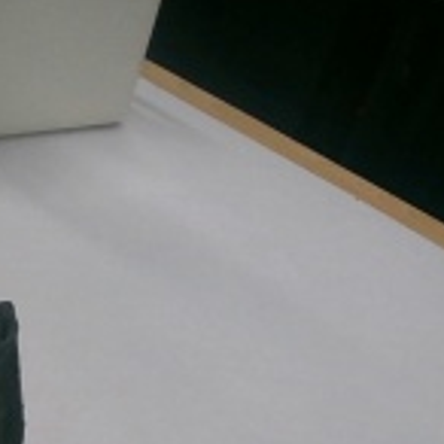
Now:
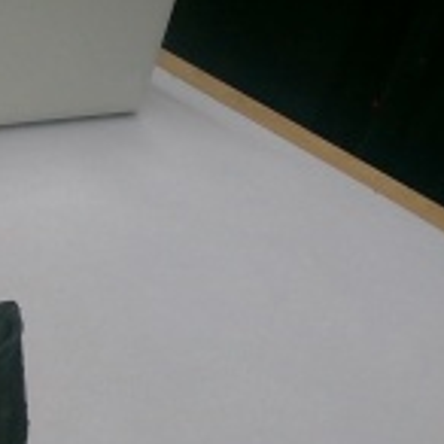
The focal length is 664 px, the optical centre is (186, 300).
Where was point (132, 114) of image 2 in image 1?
[117, 125]
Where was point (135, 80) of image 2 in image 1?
[119, 91]
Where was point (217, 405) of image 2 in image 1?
[203, 409]
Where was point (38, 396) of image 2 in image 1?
[25, 403]
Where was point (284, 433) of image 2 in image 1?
[269, 435]
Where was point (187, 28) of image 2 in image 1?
[170, 40]
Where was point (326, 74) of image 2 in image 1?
[311, 84]
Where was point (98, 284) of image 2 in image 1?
[85, 292]
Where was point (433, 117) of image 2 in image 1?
[417, 125]
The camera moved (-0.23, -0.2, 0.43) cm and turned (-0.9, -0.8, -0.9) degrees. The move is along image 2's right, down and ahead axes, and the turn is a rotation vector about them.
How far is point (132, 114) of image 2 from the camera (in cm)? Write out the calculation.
In image 1: (117, 125)
Lens distortion: small
Without the rotation = (117, 125) rotated by (0.9, 0.8, 0.9) degrees = (129, 113)
Parallax in x = 129 - 132 = -3 px, too small to triangulate
Depth by eye ≈ 45.3 cm
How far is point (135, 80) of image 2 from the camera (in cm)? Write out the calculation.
In image 1: (119, 91)
Lens distortion: small
Without the rotation = (119, 91) rotated by (0.9, 0.8, 0.9) degrees = (131, 79)
Parallax in x = 131 - 135 = -4 px, too small to triangulate
Depth by eye ≈ 42.3 cm
